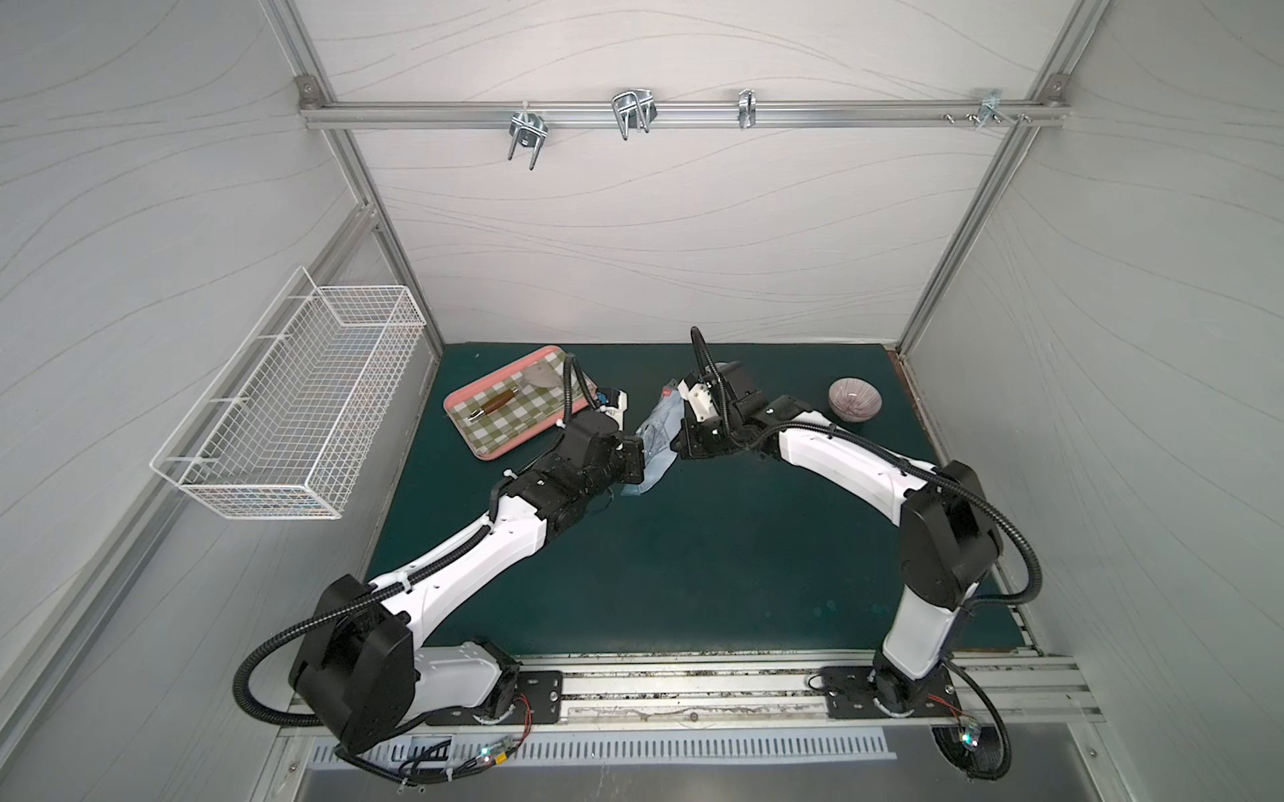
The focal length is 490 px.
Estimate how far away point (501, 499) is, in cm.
56.6
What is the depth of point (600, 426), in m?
0.630
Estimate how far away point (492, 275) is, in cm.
104.9
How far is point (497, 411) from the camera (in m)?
1.101
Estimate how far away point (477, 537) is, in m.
0.501
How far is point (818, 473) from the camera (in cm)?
61.6
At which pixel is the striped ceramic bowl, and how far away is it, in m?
(853, 399), 1.116 m
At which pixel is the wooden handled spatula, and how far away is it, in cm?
(540, 373), 115.7 cm
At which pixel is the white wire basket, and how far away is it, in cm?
(330, 362), 77.0 cm
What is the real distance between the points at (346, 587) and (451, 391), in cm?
74.3
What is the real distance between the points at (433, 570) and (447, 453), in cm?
61.8
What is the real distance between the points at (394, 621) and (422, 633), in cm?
3.7
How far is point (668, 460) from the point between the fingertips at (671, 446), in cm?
2.7
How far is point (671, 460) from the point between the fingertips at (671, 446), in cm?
3.2
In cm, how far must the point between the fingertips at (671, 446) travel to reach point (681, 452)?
9.6
